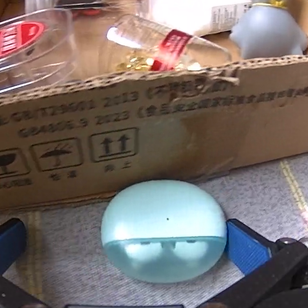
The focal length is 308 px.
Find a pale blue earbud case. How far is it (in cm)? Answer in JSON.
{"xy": [162, 234], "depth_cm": 12.2}
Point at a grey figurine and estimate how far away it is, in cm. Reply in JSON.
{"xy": [267, 16], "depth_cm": 18.4}
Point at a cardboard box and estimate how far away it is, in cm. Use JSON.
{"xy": [85, 137], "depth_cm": 12.1}
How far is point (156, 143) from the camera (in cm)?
13.4
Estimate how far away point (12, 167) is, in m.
0.13
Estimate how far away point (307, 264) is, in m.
0.08
